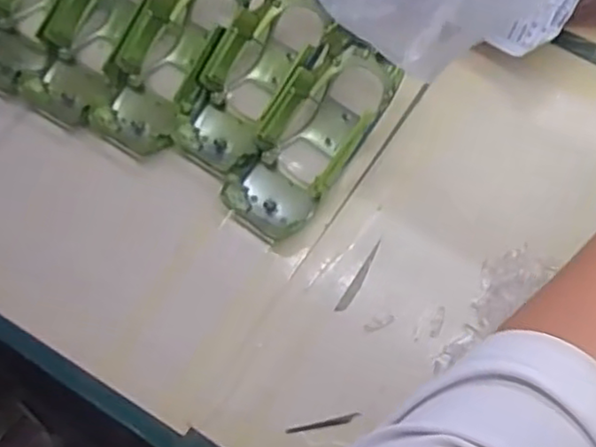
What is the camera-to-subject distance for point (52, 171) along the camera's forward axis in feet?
1.541

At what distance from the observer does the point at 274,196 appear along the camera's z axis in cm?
43.1

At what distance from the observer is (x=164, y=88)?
0.484m

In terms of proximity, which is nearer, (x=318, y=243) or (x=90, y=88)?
(x=318, y=243)

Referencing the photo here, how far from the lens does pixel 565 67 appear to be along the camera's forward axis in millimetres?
423

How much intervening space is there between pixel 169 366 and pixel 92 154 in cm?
15.3

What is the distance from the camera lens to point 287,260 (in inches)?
16.44

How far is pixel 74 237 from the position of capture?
45.2 centimetres

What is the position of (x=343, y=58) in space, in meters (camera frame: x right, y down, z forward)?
(0.029, -0.102, 0.430)

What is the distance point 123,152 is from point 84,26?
3.77 inches

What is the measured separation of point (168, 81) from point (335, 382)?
0.775 feet

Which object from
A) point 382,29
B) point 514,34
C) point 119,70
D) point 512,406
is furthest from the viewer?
point 119,70

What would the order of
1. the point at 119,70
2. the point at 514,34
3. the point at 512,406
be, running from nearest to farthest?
the point at 512,406 → the point at 514,34 → the point at 119,70

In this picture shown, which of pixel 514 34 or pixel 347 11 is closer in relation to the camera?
pixel 347 11

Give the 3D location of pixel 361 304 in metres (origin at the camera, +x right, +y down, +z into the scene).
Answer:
(0.038, 0.047, 0.398)

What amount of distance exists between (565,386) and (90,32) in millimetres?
410

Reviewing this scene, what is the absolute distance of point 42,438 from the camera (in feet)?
2.141

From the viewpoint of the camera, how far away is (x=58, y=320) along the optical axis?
0.430 meters

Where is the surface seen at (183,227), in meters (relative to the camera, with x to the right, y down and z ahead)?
(-0.068, 0.003, 0.438)

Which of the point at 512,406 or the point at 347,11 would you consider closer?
the point at 512,406

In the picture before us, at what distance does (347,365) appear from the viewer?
1.255ft

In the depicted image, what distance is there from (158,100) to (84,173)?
6.7 centimetres

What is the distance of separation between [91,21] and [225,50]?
110 millimetres
